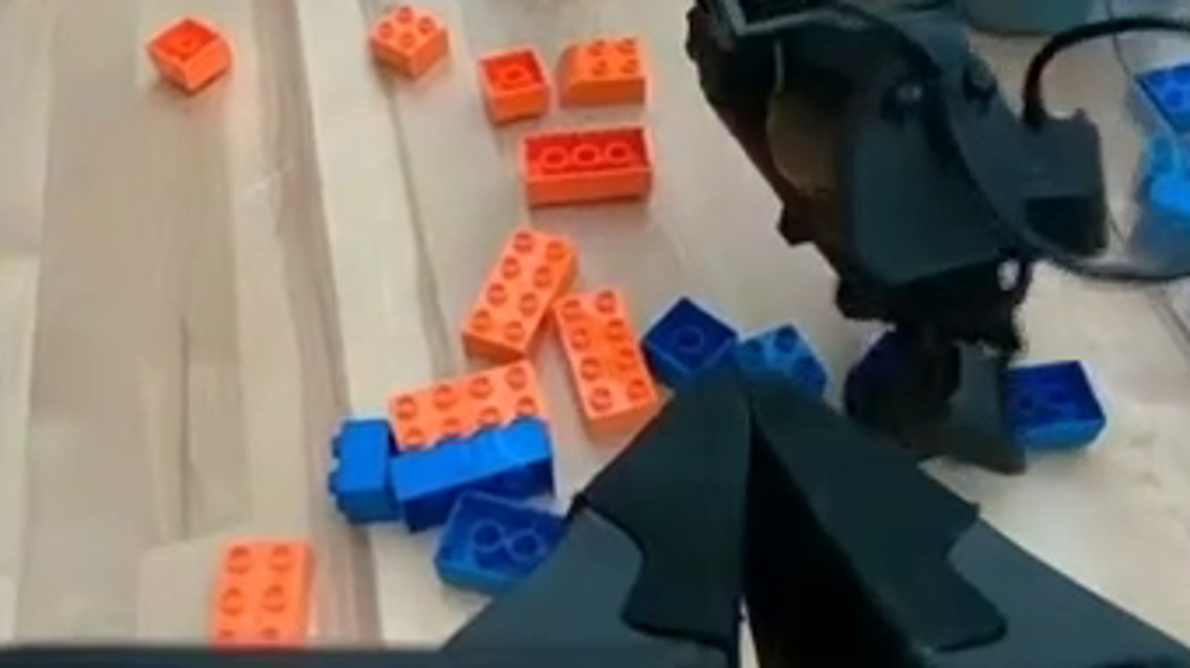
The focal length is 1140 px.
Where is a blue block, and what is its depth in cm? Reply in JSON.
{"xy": [498, 540], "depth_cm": 44.7}
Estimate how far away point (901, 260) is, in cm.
34.8
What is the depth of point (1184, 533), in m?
0.470
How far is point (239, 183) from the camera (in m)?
0.589
